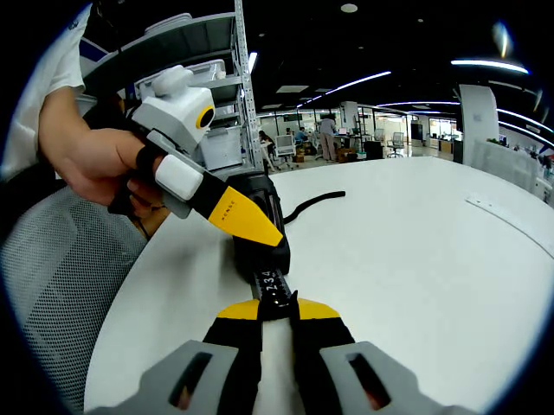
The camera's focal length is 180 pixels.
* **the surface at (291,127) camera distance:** 5630 mm
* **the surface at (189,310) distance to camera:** 124 mm
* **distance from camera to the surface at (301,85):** 4267 mm
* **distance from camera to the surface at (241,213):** 127 mm
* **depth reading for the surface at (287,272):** 152 mm
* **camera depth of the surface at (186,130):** 143 mm
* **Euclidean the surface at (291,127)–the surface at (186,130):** 6177 mm
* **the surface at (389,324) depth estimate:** 89 mm
